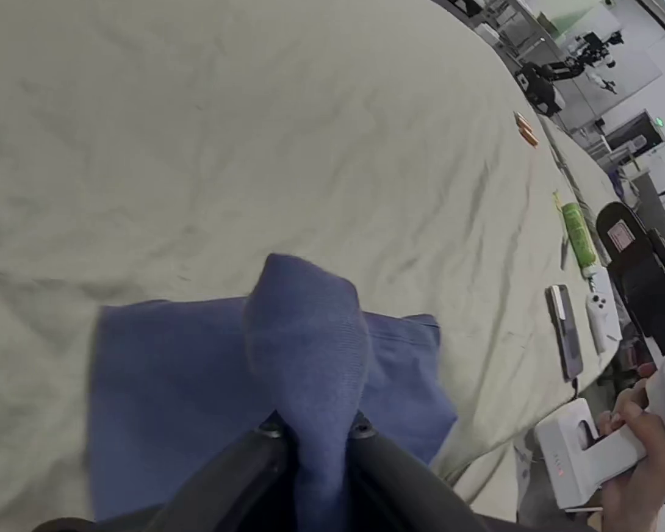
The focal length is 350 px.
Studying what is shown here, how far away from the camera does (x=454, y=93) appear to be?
61.1 cm

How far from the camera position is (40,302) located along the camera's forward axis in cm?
16.9

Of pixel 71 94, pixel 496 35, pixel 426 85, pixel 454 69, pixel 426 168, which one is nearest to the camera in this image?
pixel 71 94

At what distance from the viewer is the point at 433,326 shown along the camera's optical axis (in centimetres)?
34.0

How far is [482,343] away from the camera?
384 millimetres

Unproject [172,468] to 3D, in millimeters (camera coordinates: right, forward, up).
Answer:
(-102, 183, -132)

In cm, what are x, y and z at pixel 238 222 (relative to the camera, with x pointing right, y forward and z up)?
(-7.6, 27.3, 3.5)

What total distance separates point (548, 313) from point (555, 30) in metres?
5.396

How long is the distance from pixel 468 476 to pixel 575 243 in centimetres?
58.2

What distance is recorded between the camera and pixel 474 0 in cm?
354.8

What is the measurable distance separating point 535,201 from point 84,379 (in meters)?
0.759

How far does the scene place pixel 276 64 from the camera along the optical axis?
1.196 ft

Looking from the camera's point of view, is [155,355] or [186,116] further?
[186,116]

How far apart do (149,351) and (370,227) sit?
23.6 centimetres

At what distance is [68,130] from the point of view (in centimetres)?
21.1

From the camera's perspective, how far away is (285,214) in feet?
0.984

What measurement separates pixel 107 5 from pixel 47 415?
0.417m

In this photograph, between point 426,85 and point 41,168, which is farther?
point 426,85

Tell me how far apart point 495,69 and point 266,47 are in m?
0.900

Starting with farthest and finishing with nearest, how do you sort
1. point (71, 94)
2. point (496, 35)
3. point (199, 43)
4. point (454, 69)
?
point (496, 35), point (454, 69), point (199, 43), point (71, 94)

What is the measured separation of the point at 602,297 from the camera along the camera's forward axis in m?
0.613

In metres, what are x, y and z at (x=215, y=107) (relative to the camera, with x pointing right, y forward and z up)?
(-0.112, 0.296, 0.152)

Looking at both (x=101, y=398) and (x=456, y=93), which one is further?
(x=456, y=93)
